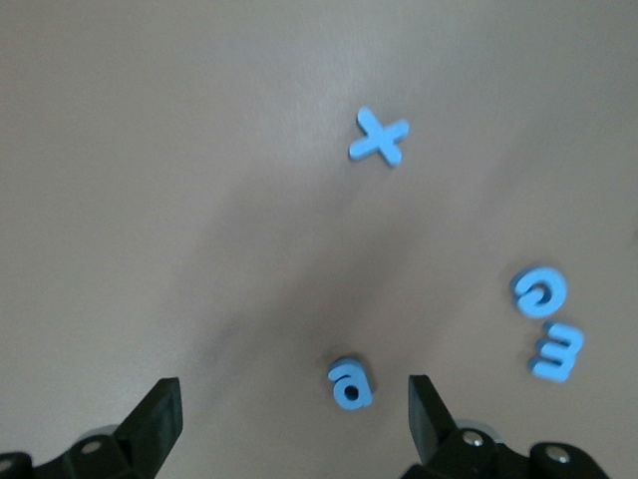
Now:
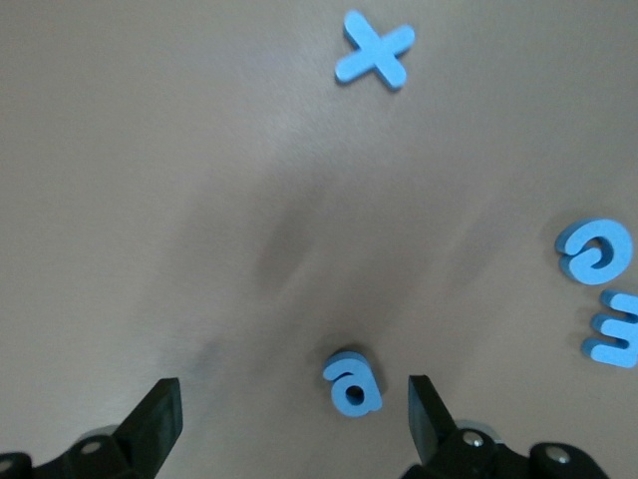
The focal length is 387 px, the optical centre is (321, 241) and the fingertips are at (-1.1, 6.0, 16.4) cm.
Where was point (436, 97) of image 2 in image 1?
[423, 172]
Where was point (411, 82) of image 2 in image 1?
[405, 160]
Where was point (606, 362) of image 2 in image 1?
[545, 376]
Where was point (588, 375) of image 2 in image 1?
[531, 386]
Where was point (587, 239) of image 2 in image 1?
[533, 282]
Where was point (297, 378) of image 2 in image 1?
[307, 377]
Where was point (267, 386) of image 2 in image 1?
[284, 382]
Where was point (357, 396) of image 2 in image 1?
[353, 393]
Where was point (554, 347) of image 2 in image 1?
[506, 363]
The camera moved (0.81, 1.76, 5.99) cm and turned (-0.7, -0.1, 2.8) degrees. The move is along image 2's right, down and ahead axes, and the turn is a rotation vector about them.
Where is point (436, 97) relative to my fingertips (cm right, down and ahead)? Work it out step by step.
In image 1: (423, 172)
Lens distortion: small
Without the rotation = (423, 172) rotated by (0.7, 0.1, -2.8) degrees = (420, 162)
Disparity in y = 162 - 97 = 65 px
Pixels from centre = 162 - 241 = -79 px
Depth = (focal length * move down - pixels from centre * move ahead) / disparity = (387 * 1.76 - (-79) * 5.99) / 65 = (681.12 - (-473.21)) / 65 = 1154.33 / 65 = 17.8 cm
Right of the camera = (x - centre x) * depth / focal length = (436 - 321) * 17.8 / 387 = 5.3 cm
Down from the camera = (y - centre y) * depth / focal length = (97 - 241) * 17.8 / 387 = -6.6 cm
Offset = (right, down, depth) - fingertips = (5.3, -6.6, 17.8) - (-1.1, 6.0, 16.4) = (6.4, -12.6, 1.4) cm
If I closed now, would that point be between the fingertips? no
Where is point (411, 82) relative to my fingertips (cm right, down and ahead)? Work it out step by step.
In image 1: (405, 160)
Lens distortion: small
Without the rotation = (405, 160) rotated by (0.7, 0.1, -2.8) degrees = (402, 151)
Disparity in y = 151 - 82 = 69 px
Pixels from centre = 151 - 241 = -90 px
Depth = (focal length * move down - pixels from centre * move ahead) / disparity = (387 * 1.76 - (-90) * 5.99) / 69 = (681.12 - (-539.1)) / 69 = 1220.22 / 69 = 17.7 cm
Right of the camera = (x - centre x) * depth / focal length = (411 - 321) * 17.7 / 387 = 4.1 cm
Down from the camera = (y - centre y) * depth / focal length = (82 - 241) * 17.7 / 387 = -7.3 cm
Offset = (right, down, depth) - fingertips = (4.1, -7.3, 17.7) - (-1.1, 6.0, 16.4) = (5.2, -13.3, 1.3) cm
If I closed now, would that point be between the fingertips? no
